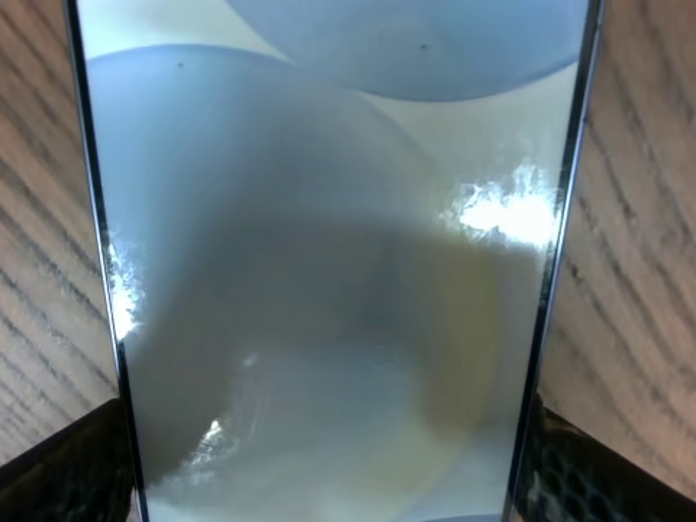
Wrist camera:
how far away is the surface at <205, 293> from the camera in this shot Around 7.7 cm.
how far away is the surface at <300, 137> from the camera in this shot Around 7.0 cm.
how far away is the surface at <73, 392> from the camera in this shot Around 9.7 cm.
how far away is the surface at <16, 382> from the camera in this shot Around 9.6 cm.
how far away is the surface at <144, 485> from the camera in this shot Around 9.0 cm.
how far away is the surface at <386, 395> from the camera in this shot Around 8.3 cm.
